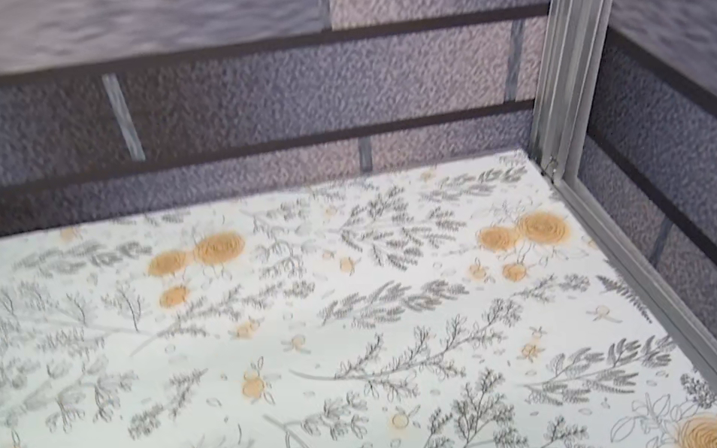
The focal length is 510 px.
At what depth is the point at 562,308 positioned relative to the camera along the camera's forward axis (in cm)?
33.9

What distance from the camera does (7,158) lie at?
0.453 metres

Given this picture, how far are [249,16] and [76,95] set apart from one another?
0.156 m

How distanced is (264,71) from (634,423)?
0.380 m

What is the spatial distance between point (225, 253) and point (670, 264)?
14.43 inches

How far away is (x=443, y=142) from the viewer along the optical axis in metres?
0.531

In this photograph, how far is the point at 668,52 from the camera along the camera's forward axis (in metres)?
0.391

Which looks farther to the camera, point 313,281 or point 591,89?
point 591,89

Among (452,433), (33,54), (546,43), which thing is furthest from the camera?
(546,43)

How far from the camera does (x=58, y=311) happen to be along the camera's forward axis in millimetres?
372

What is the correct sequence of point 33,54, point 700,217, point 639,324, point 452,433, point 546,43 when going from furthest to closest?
point 546,43, point 33,54, point 700,217, point 639,324, point 452,433

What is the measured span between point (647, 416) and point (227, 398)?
246 mm

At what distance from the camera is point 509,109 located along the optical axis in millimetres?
529

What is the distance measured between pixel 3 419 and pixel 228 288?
15.5 centimetres

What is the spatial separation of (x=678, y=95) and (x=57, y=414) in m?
0.476

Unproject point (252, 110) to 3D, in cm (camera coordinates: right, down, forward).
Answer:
(-9.4, -9.3, 47.5)

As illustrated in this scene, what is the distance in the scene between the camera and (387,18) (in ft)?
1.510

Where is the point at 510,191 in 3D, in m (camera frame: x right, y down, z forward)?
(0.137, -0.025, 0.448)

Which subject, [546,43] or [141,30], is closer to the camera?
[141,30]

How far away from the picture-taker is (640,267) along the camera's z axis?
1.405 feet

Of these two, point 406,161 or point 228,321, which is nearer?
point 228,321

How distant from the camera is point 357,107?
1.621 ft

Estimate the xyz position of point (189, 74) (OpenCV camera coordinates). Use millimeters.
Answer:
(-141, -114, 449)
